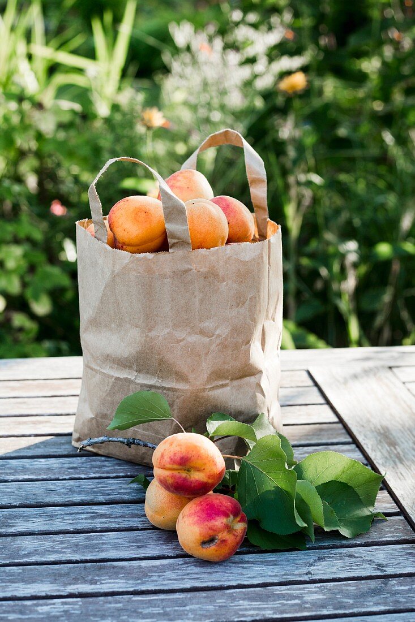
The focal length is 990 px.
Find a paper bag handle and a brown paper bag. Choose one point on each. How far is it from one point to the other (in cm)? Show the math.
Paper bag handle: pixel (251, 172), depth ≈ 74.7 cm
Brown paper bag: pixel (179, 321), depth ≈ 68.4 cm
Offset across the image ≈ 12.3 cm
Depth offset = 74.7 - 68.4 = 6.3 cm
Total distance = sqrt(offset across the image^2 + depth offset^2) = sqrt(12.3^2 + 6.3^2) = 13.8 cm
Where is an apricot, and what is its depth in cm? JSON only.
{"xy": [188, 465], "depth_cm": 62.4}
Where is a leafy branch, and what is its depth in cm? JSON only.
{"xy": [271, 478], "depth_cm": 63.4}
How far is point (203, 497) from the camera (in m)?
0.629
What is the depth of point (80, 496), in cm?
68.6
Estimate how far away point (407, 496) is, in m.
0.684
